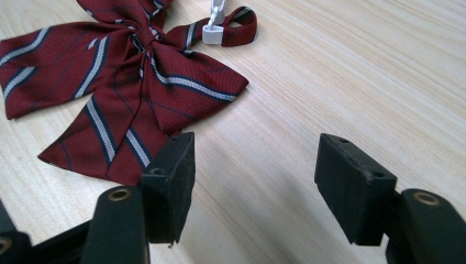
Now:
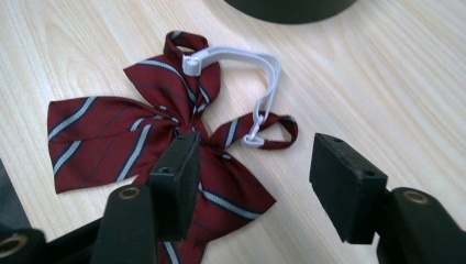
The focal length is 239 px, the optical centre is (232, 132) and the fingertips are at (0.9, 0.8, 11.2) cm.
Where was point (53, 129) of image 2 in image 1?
[3, 57]
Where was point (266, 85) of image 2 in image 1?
out of view
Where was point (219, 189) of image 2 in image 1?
[185, 74]
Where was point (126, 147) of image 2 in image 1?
[85, 65]
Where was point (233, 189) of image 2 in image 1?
[201, 75]
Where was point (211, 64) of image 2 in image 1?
out of view
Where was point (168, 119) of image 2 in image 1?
[125, 28]
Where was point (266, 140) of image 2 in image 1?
[225, 26]
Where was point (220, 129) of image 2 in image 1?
[178, 29]
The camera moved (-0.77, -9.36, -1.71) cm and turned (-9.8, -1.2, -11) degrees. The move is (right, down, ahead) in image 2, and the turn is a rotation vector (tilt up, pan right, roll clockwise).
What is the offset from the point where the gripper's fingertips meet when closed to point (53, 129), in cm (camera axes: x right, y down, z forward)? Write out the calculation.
In image 1: (3, 57)
Lens distortion: small
Corrected for the turn = (3, 57) rotated by (9.8, 1.2, 11) degrees = (16, -35)
Disparity in y = -35 − 129 = -164 px
Pixels from centre = -35 − 132 = -167 px
Depth = (focal length × move down − pixels from centre × move ahead) / disparity = (239 × (-9.36) − (-167) × (-1.71)) / (-164) = (-2237.04 − 285.57) / (-164) = -2522.61 / (-164) = 15.4 cm
Right of the camera = (x − centre x) × depth / focal length = (53 − 232) × 15.4 / 239 = -11.5 cm
Down from the camera = (y − centre y) × depth / focal length = (129 − 132) × 15.4 / 239 = -0.2 cm
Offset = (right, down, depth) − fingertips = (-11.5, -0.2, 15.4) − (0.9, 0.8, 11.2) = (-12.4, -1.0, 4.2) cm
Would closing now pinch that exact spot? no
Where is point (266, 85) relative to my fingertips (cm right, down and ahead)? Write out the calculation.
In image 1: out of view, so can't triangulate
Depth by eye ≈ 17.6 cm
Right of the camera = (x − centre x) × depth / focal length = (266 − 232) × 17.6 / 239 = 2.5 cm
Down from the camera = (y − centre y) × depth / focal length = (85 − 132) × 17.6 / 239 = -3.5 cm
Offset = (right, down, depth) − fingertips = (2.5, -3.5, 17.6) − (0.9, 0.8, 11.2) = (1.6, -4.3, 6.4) cm
Would closing now pinch that exact spot? no
